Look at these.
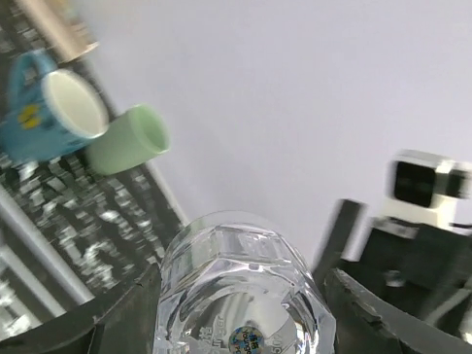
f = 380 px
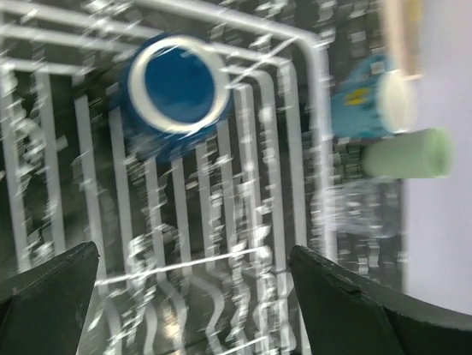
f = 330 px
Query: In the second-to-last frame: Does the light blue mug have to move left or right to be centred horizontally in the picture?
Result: right
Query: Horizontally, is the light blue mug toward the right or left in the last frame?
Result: right
